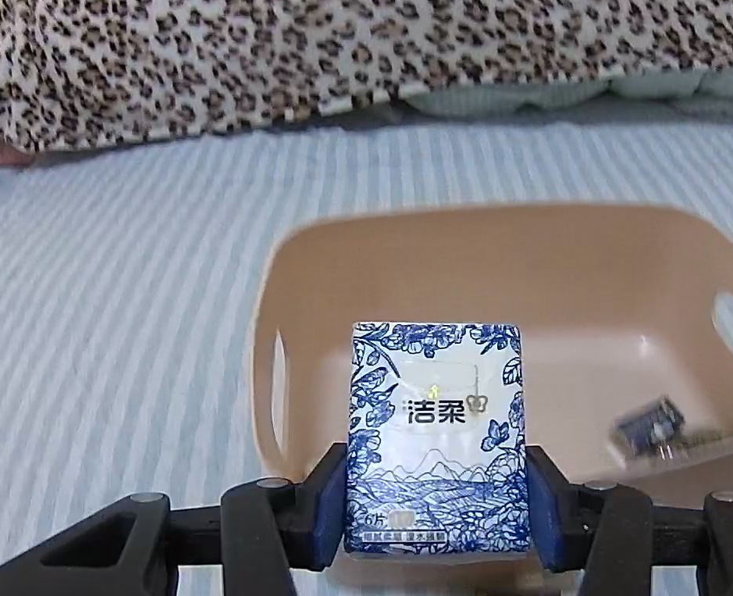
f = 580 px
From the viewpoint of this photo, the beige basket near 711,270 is 0.34 m away.
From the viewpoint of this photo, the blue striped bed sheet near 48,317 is 0.48 m away.
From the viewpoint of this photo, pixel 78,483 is 0.34 m away.
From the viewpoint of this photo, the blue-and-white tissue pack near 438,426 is 0.14 m away.
